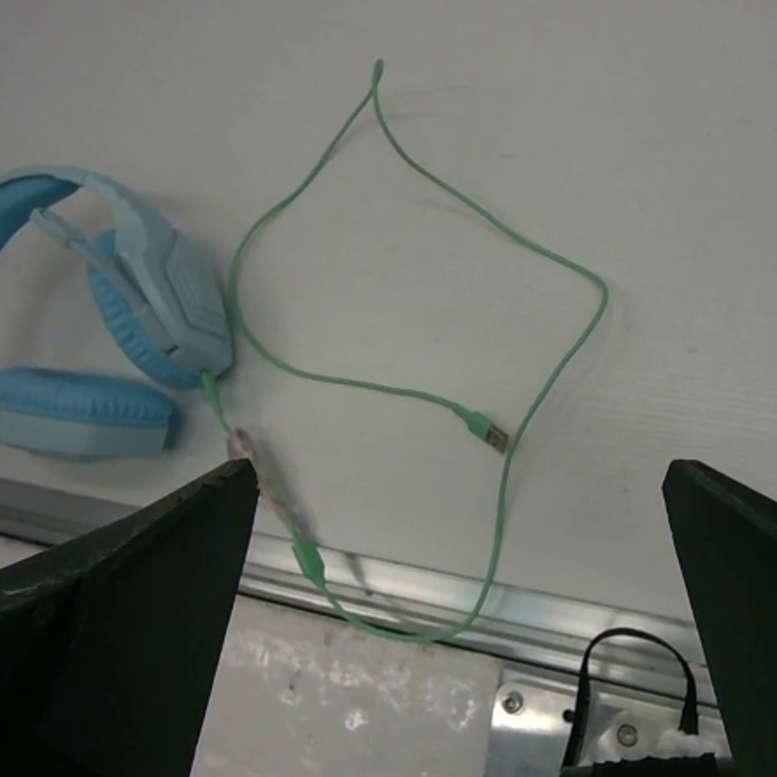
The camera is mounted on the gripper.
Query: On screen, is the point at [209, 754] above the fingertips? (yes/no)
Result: No.
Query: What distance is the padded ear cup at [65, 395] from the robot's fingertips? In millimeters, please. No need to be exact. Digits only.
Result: 356
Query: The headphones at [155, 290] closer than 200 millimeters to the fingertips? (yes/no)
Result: No.
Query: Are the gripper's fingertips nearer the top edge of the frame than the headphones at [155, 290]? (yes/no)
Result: No.
